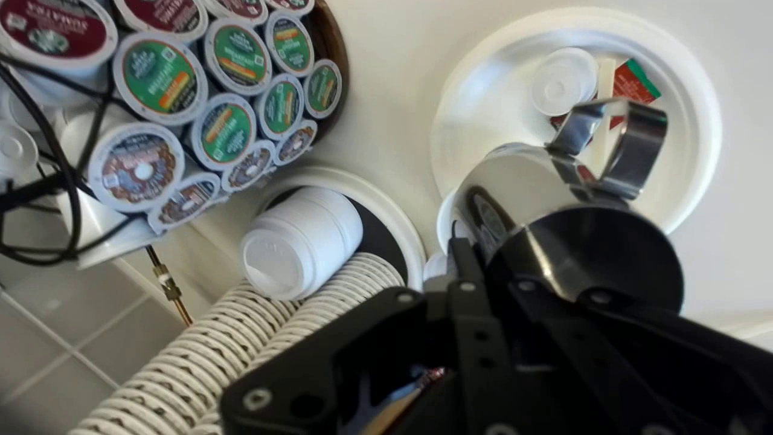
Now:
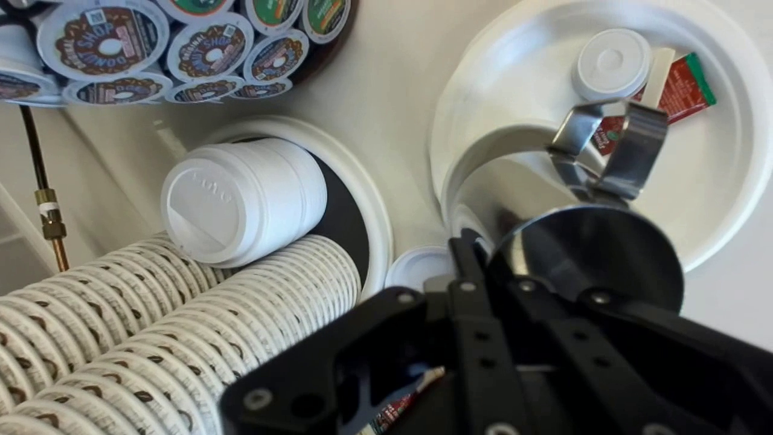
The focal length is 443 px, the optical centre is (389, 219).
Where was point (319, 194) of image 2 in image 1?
[353, 222]
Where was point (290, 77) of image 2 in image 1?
[310, 145]
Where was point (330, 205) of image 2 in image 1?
[365, 226]
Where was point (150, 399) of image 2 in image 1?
hidden
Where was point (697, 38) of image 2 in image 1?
[632, 47]
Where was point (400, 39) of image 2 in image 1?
[388, 88]
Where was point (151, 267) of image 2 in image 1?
[245, 310]
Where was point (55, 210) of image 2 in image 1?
[170, 279]
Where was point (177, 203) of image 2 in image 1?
[252, 261]
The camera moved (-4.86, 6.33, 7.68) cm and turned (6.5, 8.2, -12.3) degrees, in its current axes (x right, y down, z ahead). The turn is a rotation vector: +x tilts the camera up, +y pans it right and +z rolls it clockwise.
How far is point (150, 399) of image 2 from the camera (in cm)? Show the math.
Same point in image 1: hidden, so can't triangulate
Estimated depth ≈ 21.6 cm
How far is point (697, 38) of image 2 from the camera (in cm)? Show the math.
Same point in image 1: (632, 47)
Lens distortion: small
Without the rotation = (632, 47) rotated by (-6.5, -8.2, 12.3) degrees = (572, 155)
Disparity in x = 572 - 697 = -125 px
Pixels from centre = 572 - 389 = 183 px
Depth = (focal length · move right - pixels from centre · move ahead) / disparity = (443 · (-4.86) - 183 · 7.68) / (-125) = (-2152.98 - 1405.44) / (-125) = -3558.42 / (-125) = 28.5 cm
